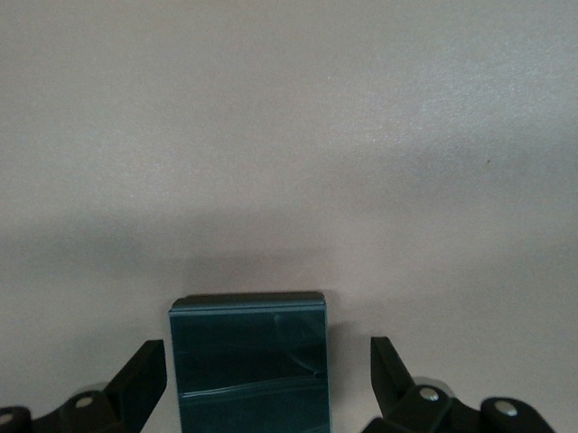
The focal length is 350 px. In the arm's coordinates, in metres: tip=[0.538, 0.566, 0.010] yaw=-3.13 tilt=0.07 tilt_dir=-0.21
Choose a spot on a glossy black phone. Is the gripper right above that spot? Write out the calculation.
Glossy black phone: at (248, 361)
Where the gripper would land: (268, 344)
Error right in the picture ≈ -0.007 m
Error up in the picture ≈ -0.001 m
Picture right, in the arm's axes = (cos(yaw), sin(yaw)) = (cos(-3.13), sin(-3.13)) = (-1.000, -0.012)
Picture up, in the arm's axes = (-sin(yaw), cos(yaw)) = (0.012, -1.000)
Move = error right × picture right + error up × picture up = -0.007 × (-1.000, -0.012) + (-0.001) × (0.012, -1.000) = (0.007, 0.001) m
New position = tip + move = (0.538, 0.566) + (0.007, 0.001) = (0.545, 0.567) m
Length of the move = √(0.007² + 0.001²) = 0.007 m
Lined up (within 0.02 m)? 0.007 < 0.02, so yes
